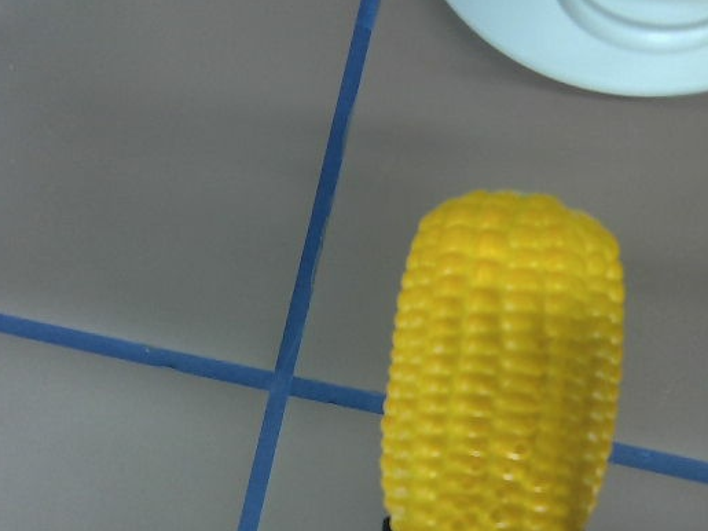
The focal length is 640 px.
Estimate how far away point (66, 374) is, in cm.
33.1
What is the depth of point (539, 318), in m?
0.132
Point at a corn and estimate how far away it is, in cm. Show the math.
Pixel: (505, 372)
Edges: (385, 411), (609, 440)
Size in the image = sqrt((609 - 385)**2 + (440 - 411)**2) = 226 px
Actual size ~ 4.9 cm
Distance from the camera = focal length * actual size / size in the image = 640 * 4.9 / 226 = 13.9 cm
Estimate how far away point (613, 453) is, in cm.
30.2
